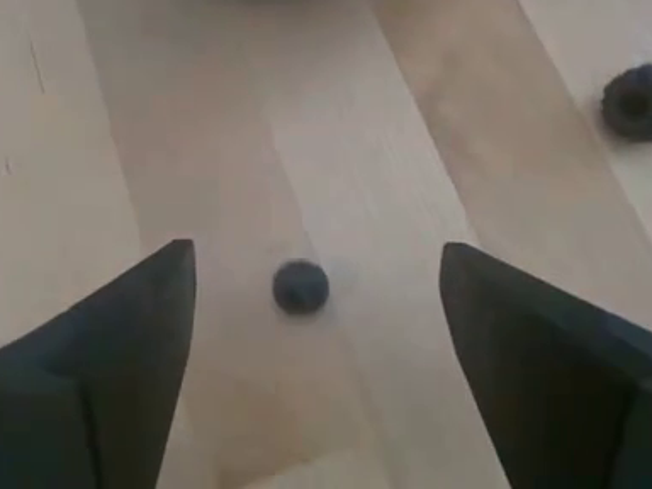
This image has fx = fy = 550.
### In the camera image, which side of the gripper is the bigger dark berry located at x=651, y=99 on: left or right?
right

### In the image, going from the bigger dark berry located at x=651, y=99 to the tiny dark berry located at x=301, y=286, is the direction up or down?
down

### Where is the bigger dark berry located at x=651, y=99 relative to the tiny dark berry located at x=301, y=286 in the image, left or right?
right

